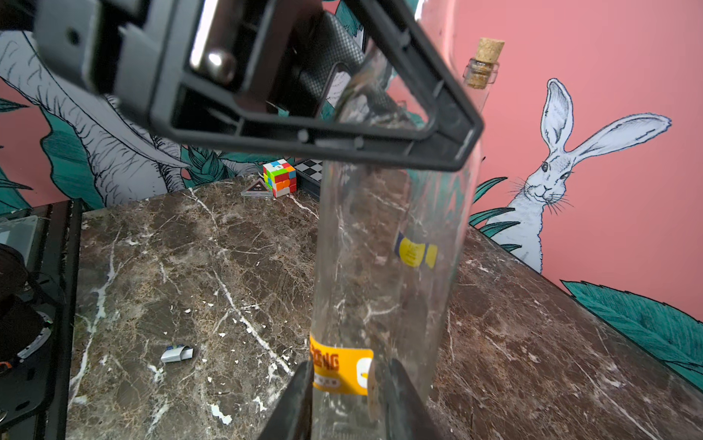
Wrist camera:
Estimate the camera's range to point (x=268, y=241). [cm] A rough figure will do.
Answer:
48
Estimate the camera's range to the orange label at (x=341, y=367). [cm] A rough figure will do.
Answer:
10
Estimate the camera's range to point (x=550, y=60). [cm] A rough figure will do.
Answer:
43
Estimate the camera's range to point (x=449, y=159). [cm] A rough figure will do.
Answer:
7
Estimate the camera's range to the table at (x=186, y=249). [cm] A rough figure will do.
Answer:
45
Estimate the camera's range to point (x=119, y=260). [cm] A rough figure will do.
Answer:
41
